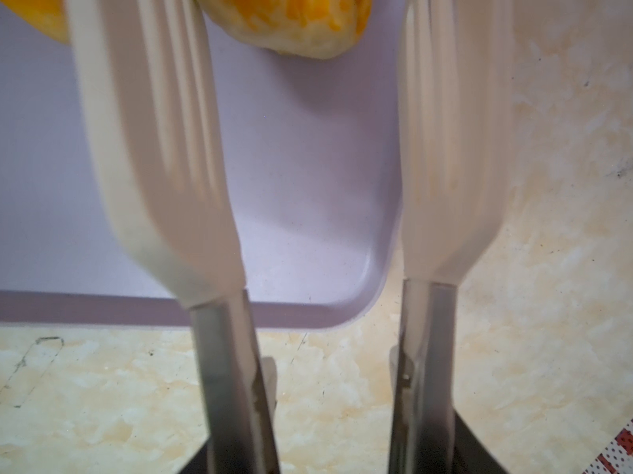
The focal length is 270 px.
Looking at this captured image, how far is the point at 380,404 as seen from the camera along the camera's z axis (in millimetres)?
201

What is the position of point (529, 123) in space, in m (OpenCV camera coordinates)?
(0.116, -0.058, 0.134)

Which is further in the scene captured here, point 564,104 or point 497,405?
point 497,405

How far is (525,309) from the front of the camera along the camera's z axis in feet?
0.597

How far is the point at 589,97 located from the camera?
0.433 ft

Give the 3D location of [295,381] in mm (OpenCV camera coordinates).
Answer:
(-13, 92, 184)

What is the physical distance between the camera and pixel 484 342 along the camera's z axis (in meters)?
0.189

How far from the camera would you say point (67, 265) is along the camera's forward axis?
13.7 cm

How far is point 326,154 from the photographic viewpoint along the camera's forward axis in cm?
12.7

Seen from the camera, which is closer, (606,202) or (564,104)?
(564,104)

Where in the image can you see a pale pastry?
[301, 29]

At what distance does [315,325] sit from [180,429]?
0.124 metres

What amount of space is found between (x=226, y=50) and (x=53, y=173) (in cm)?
8.8

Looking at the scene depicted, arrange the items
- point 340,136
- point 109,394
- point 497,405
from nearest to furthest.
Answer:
point 340,136
point 109,394
point 497,405

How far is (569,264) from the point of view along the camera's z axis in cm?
17.1

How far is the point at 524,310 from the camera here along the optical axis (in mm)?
182

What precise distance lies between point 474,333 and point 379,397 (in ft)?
0.271

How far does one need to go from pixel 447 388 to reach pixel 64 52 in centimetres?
16.5
